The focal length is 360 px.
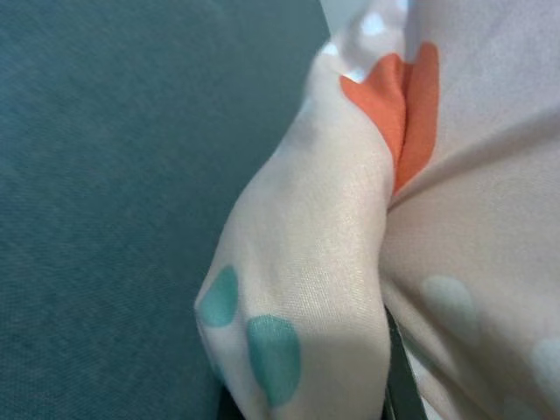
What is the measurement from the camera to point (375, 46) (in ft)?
0.347

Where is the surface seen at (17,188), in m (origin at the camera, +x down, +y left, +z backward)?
(-0.007, 0.094, -0.125)

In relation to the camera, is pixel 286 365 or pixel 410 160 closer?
pixel 286 365

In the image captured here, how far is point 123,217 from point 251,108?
0.147 meters

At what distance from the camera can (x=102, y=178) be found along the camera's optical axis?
15.4cm

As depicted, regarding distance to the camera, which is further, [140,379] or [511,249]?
[140,379]

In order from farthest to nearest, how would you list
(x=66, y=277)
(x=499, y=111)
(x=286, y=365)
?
(x=66, y=277)
(x=499, y=111)
(x=286, y=365)

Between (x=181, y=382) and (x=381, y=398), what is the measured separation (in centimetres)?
13.5

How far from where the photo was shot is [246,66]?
10.97 inches

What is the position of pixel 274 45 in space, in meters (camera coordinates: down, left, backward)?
(-0.151, 0.009, -0.330)

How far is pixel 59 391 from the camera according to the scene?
0.409ft

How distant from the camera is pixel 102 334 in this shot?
0.141 metres

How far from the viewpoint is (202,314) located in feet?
0.231

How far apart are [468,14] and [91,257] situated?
0.153 m

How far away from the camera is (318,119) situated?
0.288ft

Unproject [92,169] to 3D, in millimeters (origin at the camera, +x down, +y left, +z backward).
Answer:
(-16, 81, -151)

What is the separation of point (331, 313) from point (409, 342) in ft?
0.116

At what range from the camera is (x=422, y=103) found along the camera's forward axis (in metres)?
0.096

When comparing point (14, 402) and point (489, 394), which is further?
point (14, 402)

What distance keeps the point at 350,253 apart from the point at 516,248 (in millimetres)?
37

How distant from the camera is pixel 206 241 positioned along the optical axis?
0.662 feet

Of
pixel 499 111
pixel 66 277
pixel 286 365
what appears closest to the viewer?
pixel 286 365

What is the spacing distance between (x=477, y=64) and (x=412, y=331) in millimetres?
69
